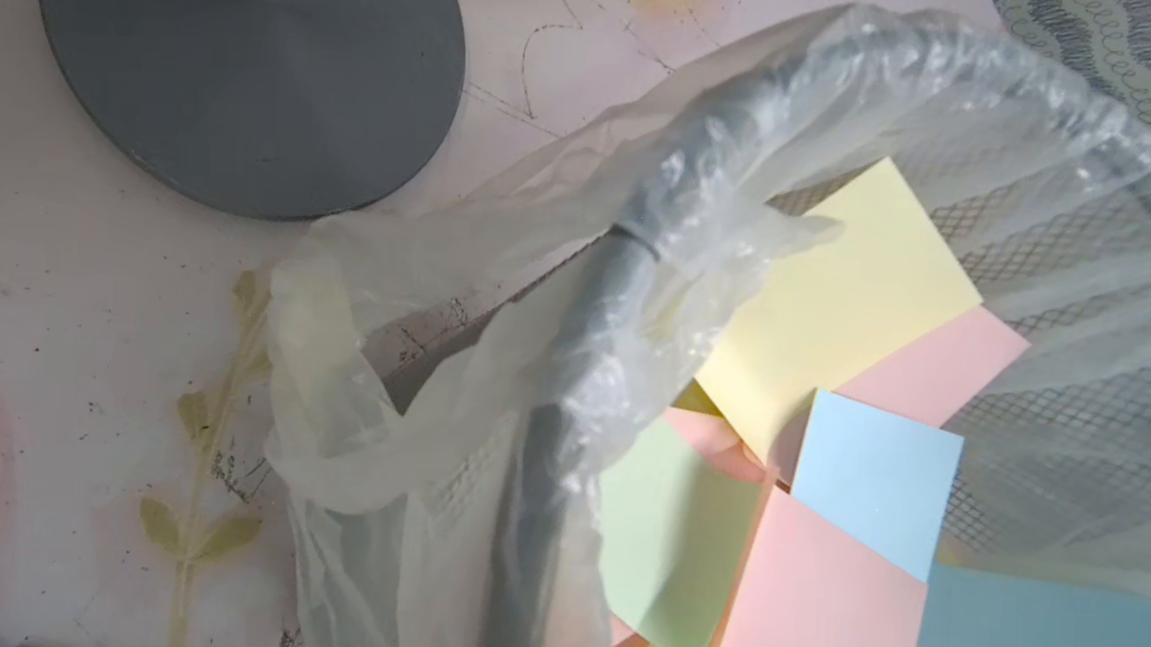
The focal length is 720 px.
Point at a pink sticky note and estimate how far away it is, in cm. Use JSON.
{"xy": [826, 608], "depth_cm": 19.5}
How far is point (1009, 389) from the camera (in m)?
0.22
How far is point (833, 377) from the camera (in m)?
0.20
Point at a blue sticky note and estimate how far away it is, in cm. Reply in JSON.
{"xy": [875, 470], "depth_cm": 20.4}
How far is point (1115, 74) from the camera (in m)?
0.68
